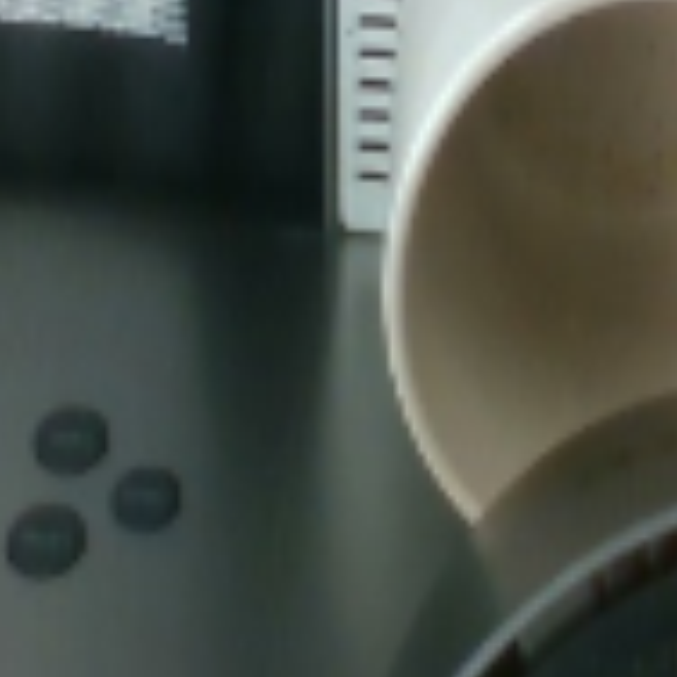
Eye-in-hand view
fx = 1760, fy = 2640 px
how about the point at [277, 550], is it farther than 20 cm from the camera
Options: No | Yes
Answer: Yes
How far is the point at [126, 68] from me, looking through this camera?
Options: 24.0 cm | 43.8 cm | 79.8 cm
Answer: 43.8 cm
Is the point at [536, 262] less than 20 cm out from the lens?
Options: Yes | No
Answer: No
What's the distance between the point at [126, 68] and the point at [349, 666]?
Options: 13.8 cm | 28.1 cm
Answer: 13.8 cm
depth of the point at [349, 666]
Options: 34.6 cm | 20.1 cm
Answer: 34.6 cm
